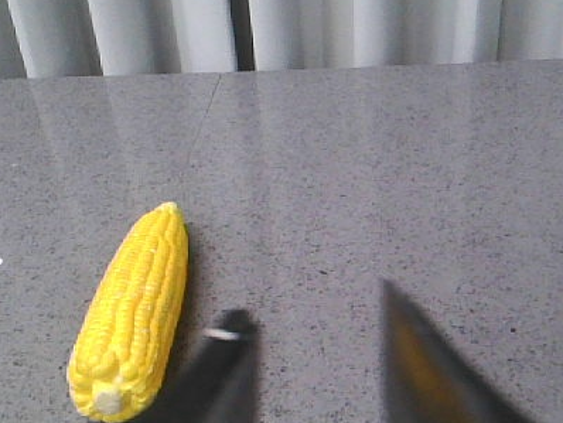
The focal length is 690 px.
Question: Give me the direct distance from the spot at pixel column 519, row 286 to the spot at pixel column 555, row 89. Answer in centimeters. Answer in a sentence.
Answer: The spot at pixel column 555, row 89 lies at a distance from the spot at pixel column 519, row 286 of about 31.6 centimeters.

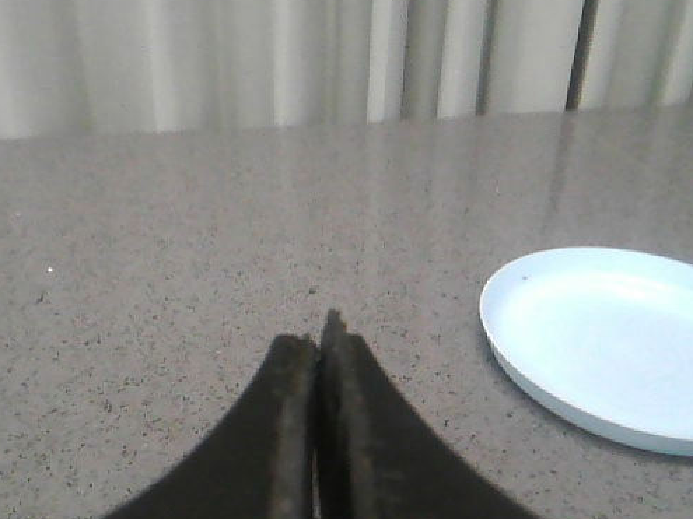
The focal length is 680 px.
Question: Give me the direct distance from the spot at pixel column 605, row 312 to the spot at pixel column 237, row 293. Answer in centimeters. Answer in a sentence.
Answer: The spot at pixel column 237, row 293 lies at a distance from the spot at pixel column 605, row 312 of about 24.2 centimeters.

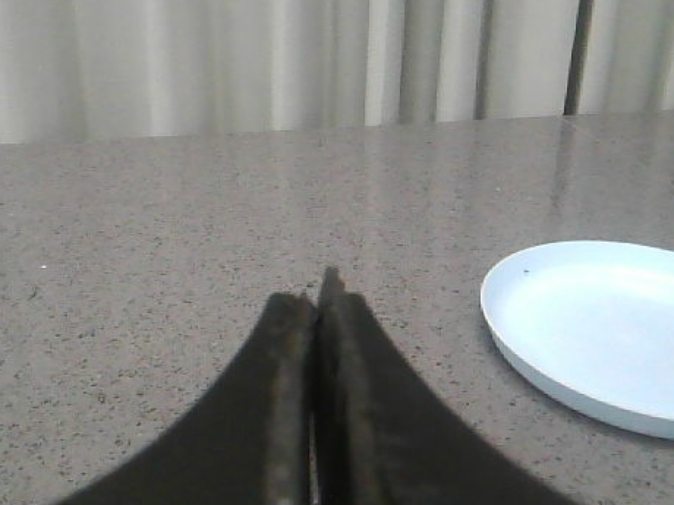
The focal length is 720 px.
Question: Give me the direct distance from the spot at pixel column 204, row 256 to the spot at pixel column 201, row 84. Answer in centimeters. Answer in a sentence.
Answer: The spot at pixel column 201, row 84 lies at a distance from the spot at pixel column 204, row 256 of about 31.0 centimeters.

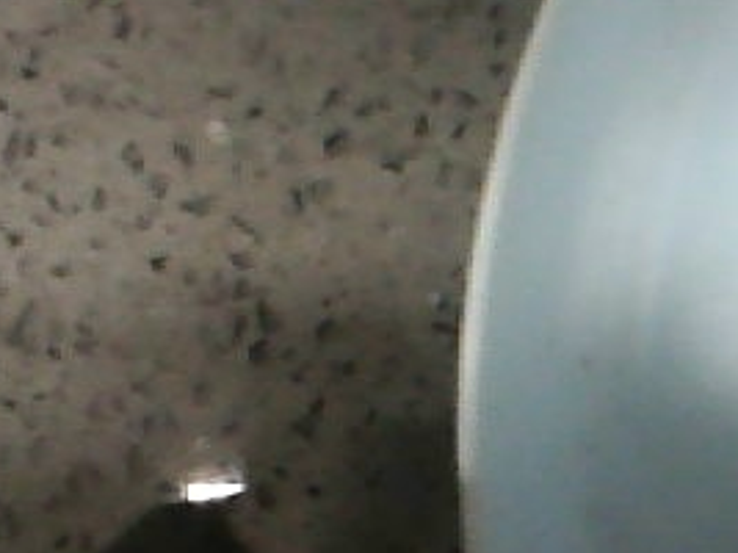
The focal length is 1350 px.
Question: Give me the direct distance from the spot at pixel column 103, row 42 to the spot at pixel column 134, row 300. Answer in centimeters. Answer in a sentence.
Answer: The spot at pixel column 134, row 300 lies at a distance from the spot at pixel column 103, row 42 of about 2.5 centimeters.

